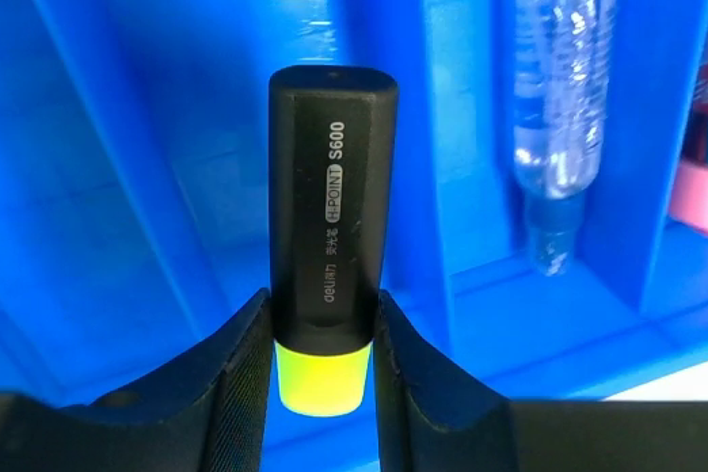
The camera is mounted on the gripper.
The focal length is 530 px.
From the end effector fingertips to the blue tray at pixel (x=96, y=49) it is 3.6 inches.
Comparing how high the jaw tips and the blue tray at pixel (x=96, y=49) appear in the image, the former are lower.
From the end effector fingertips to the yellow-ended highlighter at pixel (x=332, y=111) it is 2.4 inches.
